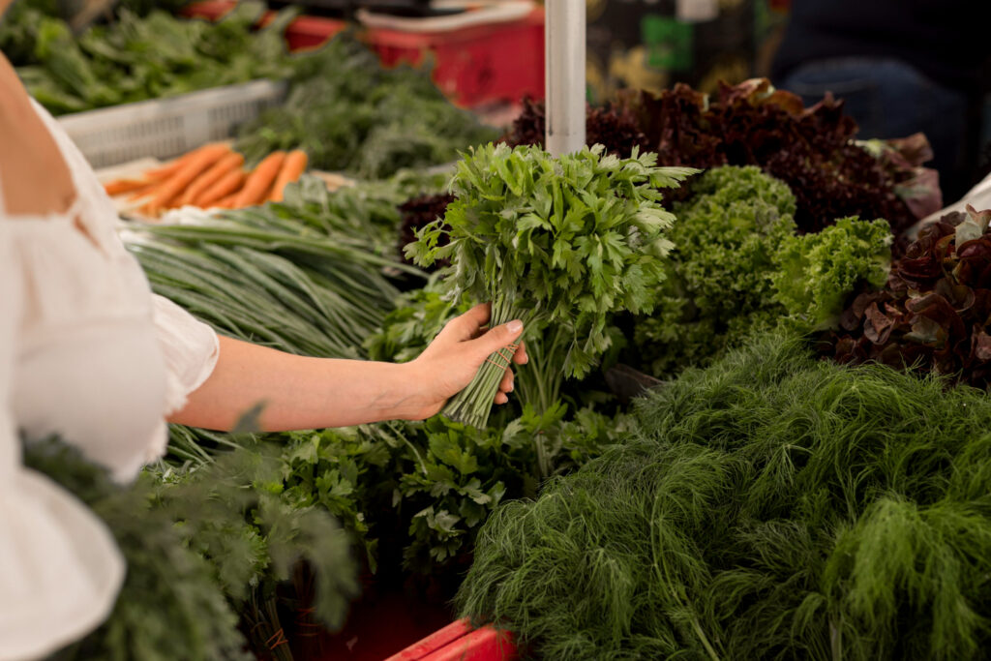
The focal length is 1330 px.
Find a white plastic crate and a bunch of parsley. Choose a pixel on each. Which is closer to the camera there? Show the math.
White plastic crate: pixel (167, 122), depth ≈ 212.7 cm
Bunch of parsley: pixel (551, 250), depth ≈ 117.8 cm
Depths: 117.8 < 212.7
Answer: bunch of parsley
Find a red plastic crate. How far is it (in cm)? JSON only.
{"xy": [472, 57], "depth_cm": 232.3}
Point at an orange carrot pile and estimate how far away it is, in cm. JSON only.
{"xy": [211, 180], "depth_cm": 196.8}
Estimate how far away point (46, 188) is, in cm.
95.9
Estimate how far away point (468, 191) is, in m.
1.195
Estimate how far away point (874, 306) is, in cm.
127.1
